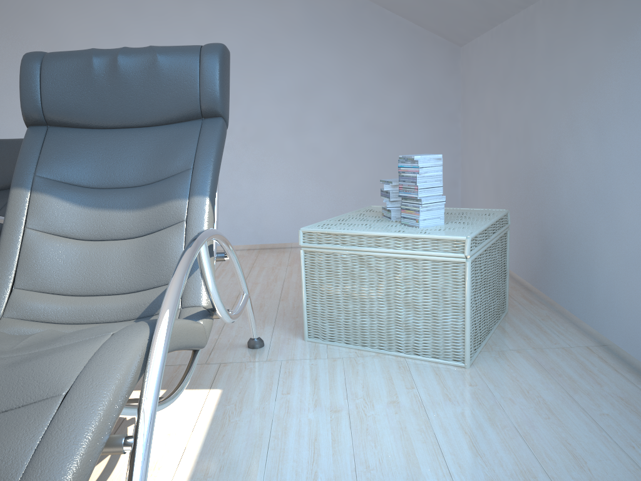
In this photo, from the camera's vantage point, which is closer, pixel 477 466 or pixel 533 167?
pixel 477 466

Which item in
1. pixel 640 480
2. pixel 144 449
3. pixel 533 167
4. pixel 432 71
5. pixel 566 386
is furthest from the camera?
pixel 432 71

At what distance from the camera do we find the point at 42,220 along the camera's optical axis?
179 cm

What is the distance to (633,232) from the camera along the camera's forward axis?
2.02 metres

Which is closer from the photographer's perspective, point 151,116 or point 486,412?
point 486,412

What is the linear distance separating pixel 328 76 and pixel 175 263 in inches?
116

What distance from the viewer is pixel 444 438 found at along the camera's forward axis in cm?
165

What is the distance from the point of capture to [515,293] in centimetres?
303

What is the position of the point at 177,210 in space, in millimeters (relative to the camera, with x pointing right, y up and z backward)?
(-462, 96, -1793)

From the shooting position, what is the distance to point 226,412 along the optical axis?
1866mm

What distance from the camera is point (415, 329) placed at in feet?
7.23

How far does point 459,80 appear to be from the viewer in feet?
14.1

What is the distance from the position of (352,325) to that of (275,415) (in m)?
0.63

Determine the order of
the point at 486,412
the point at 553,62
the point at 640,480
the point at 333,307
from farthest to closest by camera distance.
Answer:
the point at 553,62, the point at 333,307, the point at 486,412, the point at 640,480

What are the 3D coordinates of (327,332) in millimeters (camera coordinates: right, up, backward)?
(31, -402, -2416)

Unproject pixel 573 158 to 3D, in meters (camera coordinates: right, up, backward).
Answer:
(1.12, 0.36, -2.46)

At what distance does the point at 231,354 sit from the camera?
2.36 metres

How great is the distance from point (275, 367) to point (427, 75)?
2923mm

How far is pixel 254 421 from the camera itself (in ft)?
5.89

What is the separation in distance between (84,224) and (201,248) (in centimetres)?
62

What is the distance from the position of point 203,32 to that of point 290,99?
0.83 m

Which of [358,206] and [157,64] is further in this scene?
[358,206]

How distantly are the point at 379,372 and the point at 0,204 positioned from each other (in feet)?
5.91
